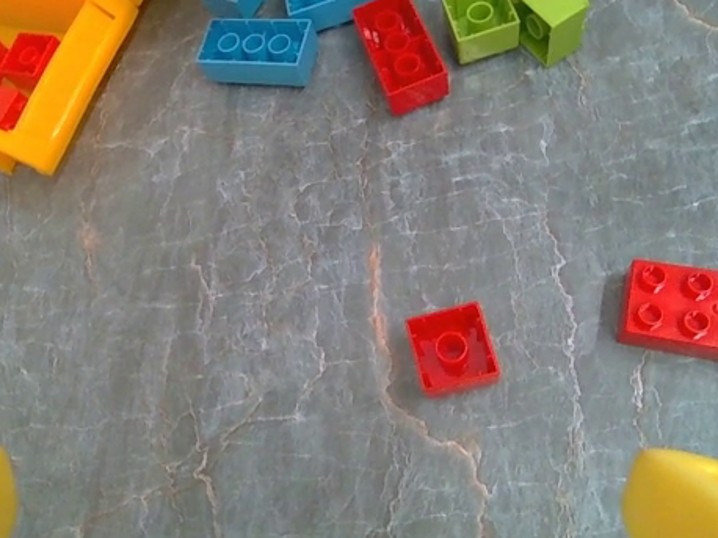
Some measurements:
**Question:** To centre the green lego at <552, 11> in the next shot, should the wrist yaw left or right?
**Answer:** right

**Question:** If a box is put right beside the long red lego at <715, 316> on its right-hand side in the picture, is it horizontally closer to the small red lego at <450, 341> than the long red lego at <715, 316> is?
**Answer:** no

**Question:** If this photo were mirrored horizontally, which would appear on the right, the small red lego at <450, 341> or the long red lego at <715, 316>?
**Answer:** the small red lego

**Question:** Where, left or right, would the green lego at <552, 11> be in a top-bottom flipped copy of the picture?
**Answer:** right

